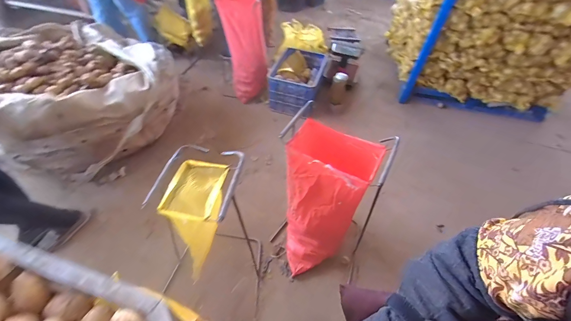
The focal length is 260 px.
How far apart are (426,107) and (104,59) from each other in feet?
8.01

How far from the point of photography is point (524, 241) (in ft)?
0.77

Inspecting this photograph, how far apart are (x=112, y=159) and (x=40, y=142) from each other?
32.6 centimetres

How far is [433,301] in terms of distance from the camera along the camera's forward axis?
12.13 inches

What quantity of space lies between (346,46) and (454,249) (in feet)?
6.87

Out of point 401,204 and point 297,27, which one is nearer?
point 401,204

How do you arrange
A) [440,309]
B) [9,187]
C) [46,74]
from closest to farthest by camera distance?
[440,309] → [9,187] → [46,74]

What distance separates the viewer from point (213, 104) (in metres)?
2.12

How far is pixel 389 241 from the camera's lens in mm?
1453

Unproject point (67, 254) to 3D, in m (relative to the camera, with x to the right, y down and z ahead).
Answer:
(-1.041, 0.449, 1.239)

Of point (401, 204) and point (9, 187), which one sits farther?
point (401, 204)

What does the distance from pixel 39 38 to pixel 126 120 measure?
0.90m

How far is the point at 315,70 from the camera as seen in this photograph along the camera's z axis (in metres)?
2.34

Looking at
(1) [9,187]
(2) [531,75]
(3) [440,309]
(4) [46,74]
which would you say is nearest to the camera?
(3) [440,309]

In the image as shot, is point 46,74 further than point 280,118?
No

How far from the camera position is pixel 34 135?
1.26m

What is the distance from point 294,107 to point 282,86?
0.19m

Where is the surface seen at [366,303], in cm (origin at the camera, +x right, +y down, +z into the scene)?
(22.2, 39.2, 71.0)

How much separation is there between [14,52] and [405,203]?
8.055 ft

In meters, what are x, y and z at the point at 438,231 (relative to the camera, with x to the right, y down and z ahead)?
(0.866, 0.403, 1.470)

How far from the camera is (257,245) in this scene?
1.30m

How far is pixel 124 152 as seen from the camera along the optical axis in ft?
5.23

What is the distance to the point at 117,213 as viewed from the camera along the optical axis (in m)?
1.52
